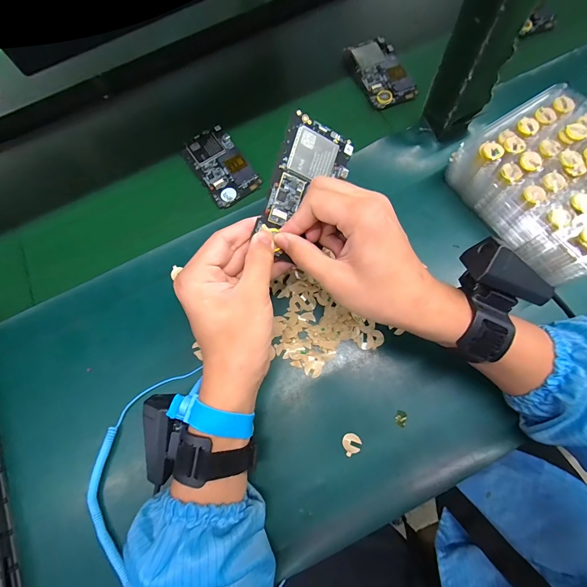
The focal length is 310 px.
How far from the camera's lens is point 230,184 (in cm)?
40.7

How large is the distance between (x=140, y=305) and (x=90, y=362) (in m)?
0.082

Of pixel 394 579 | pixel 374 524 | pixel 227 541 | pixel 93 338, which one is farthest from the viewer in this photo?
pixel 394 579

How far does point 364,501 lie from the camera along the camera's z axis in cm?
28.5

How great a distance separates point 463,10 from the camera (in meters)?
0.279

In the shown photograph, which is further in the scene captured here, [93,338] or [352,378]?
[93,338]

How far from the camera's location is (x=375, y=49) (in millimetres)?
457

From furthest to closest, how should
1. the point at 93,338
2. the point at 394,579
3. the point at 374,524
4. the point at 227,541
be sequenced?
the point at 394,579
the point at 93,338
the point at 374,524
the point at 227,541

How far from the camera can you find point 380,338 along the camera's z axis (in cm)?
32.9

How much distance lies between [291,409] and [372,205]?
0.210m

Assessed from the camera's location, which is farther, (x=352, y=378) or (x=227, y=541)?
(x=352, y=378)

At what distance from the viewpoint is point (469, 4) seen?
10.70 inches

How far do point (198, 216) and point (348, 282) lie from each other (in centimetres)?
34.3

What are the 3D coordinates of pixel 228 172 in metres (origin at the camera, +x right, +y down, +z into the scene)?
(-0.085, -0.158, 0.411)

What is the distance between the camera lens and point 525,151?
0.313m

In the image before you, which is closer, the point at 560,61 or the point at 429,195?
the point at 429,195

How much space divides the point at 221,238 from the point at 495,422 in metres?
0.302

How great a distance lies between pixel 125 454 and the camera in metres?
0.320

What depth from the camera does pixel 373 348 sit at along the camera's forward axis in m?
0.328

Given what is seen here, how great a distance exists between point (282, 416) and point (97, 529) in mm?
196

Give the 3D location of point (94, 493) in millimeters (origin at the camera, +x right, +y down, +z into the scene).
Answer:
(-191, 192, 302)

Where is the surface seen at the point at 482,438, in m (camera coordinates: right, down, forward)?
(0.177, 0.136, 0.295)

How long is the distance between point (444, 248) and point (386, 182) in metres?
0.108
